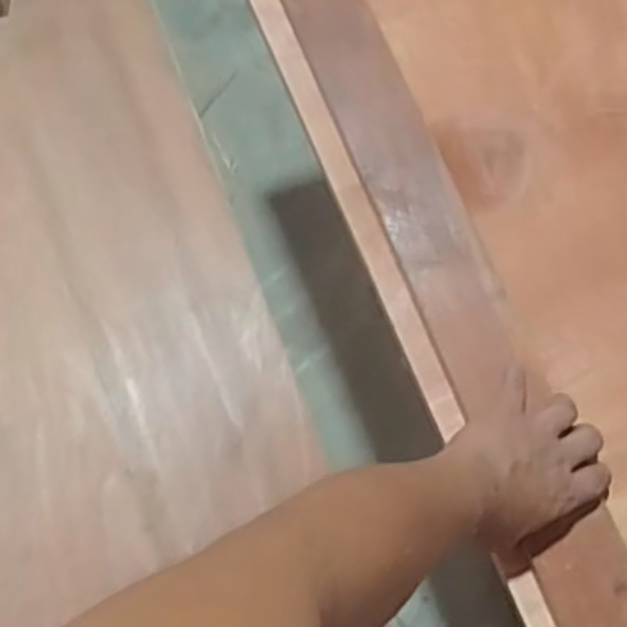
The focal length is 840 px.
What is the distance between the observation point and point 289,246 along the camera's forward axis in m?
1.552

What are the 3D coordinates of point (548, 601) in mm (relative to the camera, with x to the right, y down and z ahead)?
(179, 220, 642)

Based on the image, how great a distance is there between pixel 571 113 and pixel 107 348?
0.830 meters

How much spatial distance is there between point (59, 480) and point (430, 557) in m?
0.925

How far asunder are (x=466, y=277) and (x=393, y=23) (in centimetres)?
25.9

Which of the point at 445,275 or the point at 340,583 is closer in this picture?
the point at 340,583

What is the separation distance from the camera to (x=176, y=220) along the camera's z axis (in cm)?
139.4

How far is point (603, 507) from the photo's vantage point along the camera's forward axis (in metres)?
0.657

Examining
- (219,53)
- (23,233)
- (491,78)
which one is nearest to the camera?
(491,78)

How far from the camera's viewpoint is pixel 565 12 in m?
0.803

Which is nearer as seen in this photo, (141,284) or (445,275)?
(445,275)

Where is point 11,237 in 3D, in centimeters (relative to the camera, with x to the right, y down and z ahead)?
(-49.5, -12.5, 139.4)

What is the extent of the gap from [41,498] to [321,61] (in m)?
0.817

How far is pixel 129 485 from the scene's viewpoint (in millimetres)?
1265

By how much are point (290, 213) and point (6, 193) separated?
19.50 inches

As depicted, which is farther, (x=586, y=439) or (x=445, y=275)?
(x=445, y=275)

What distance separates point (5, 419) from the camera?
1.315 m

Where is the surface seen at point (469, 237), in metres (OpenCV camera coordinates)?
(0.133, -0.064, 0.714)

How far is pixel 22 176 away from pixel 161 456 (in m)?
0.535

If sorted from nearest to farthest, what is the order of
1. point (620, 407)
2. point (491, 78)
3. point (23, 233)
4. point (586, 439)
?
point (586, 439)
point (620, 407)
point (491, 78)
point (23, 233)

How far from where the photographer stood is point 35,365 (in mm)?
1334

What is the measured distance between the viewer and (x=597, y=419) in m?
0.691

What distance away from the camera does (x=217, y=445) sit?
1294mm
